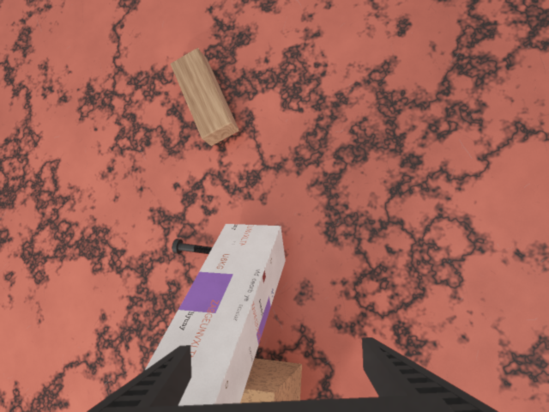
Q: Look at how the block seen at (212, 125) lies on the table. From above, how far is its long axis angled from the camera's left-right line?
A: ~66 degrees
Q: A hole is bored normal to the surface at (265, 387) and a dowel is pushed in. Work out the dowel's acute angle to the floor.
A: ~1 degree
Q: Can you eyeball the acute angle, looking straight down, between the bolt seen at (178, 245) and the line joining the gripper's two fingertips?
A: ~10 degrees
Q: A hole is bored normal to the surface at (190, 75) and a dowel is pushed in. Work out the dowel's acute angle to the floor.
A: ~90 degrees
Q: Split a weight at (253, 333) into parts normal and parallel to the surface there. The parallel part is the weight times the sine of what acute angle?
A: ~90 degrees
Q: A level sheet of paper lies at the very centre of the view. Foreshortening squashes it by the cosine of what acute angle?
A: ~17 degrees
